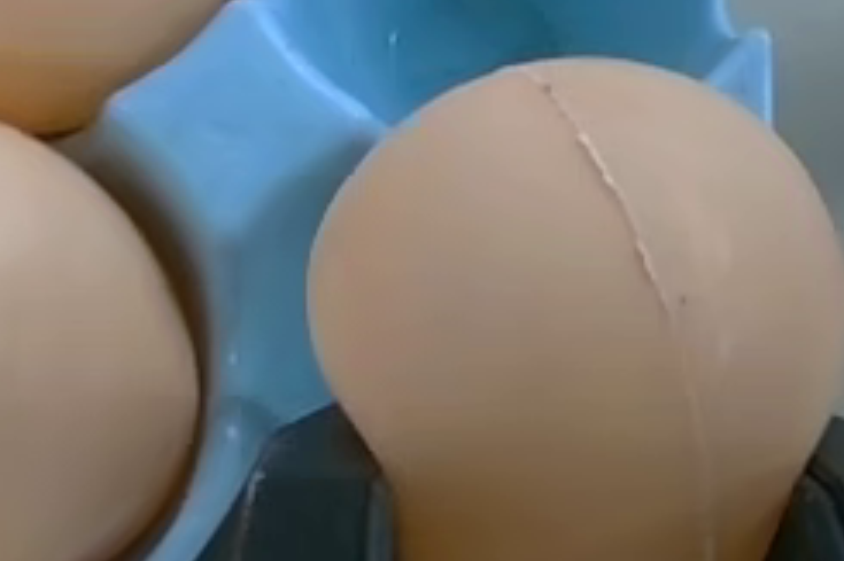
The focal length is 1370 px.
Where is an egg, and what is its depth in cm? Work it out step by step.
Position in the image: (580, 325)
Endpoints: (361, 433), (841, 271)
Size in the image = √((841 - 361)² + (433 - 271)²) = 507 px
Real size ≈ 3.0 cm
Depth = focal length · real size / size in the image = 1370 · 3.0 / 507 = 8.1 cm
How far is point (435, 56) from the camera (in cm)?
13.6
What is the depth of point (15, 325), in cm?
9.6
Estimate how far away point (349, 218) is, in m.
0.083
